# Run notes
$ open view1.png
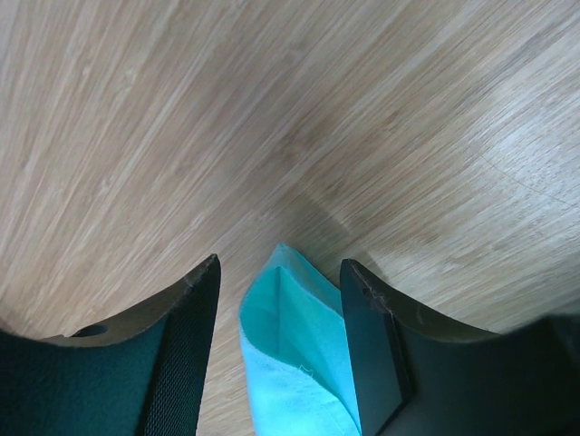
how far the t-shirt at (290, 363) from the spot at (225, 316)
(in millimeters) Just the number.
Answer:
56
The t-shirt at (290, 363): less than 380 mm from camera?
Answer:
yep
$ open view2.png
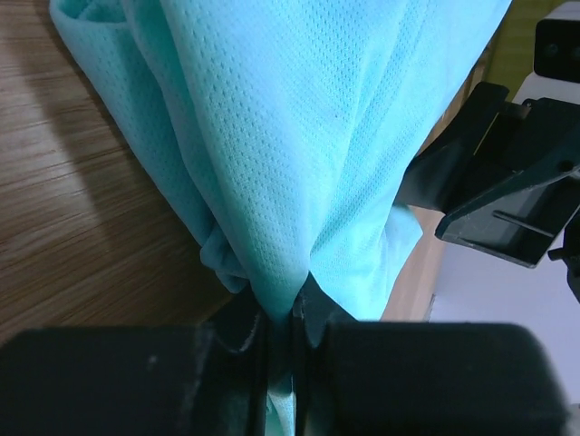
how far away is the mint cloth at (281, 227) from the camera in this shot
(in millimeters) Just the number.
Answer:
100
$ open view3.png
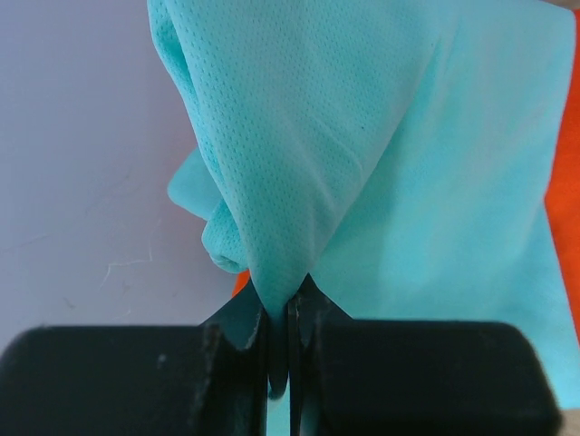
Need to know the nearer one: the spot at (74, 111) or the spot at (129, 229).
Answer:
spot at (74, 111)
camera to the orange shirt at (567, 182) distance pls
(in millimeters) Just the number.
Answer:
198
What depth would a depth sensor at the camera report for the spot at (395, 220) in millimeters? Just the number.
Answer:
187
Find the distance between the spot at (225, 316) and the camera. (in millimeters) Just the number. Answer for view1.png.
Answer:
210
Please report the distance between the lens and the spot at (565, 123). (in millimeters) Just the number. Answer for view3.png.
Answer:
195
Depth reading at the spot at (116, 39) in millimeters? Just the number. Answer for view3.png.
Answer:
214
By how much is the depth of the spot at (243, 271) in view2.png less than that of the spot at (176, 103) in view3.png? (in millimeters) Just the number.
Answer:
143
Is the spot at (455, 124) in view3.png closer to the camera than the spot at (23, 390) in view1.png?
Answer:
nope
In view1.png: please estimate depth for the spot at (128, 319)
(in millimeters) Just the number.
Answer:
83
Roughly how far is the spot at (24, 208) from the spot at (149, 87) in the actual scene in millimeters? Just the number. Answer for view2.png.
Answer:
36
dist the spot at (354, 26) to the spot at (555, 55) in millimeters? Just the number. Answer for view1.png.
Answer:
64
